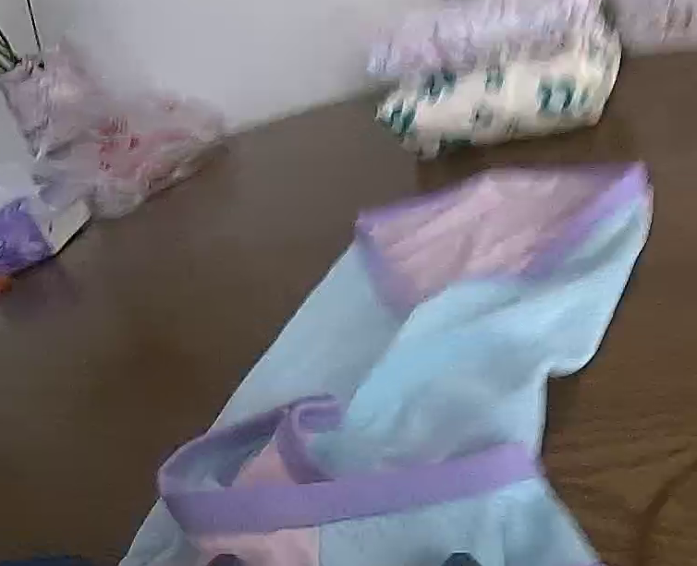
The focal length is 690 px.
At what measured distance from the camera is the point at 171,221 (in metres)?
0.654

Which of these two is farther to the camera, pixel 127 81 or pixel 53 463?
pixel 127 81

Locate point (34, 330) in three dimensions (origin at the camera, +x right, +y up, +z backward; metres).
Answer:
(-0.275, -0.033, -0.561)

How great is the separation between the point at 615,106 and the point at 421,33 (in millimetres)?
144

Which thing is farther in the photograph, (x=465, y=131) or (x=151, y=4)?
(x=151, y=4)

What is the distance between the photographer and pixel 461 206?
346 mm

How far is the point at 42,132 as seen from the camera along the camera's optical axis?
95.3 cm

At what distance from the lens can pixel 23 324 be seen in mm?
599

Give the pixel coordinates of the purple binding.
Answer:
(344, 494)

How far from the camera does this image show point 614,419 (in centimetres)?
21.2

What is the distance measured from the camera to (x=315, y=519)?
0.152 metres

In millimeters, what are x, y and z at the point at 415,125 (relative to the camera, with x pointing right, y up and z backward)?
(46, 112, -475)

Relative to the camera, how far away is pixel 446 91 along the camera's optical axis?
0.459 m

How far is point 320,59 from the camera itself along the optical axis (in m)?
0.825

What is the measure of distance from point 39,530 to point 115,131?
72.3 centimetres

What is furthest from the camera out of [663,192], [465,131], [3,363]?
[3,363]

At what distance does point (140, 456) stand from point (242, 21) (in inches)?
26.62

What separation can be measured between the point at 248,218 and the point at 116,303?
0.406 ft
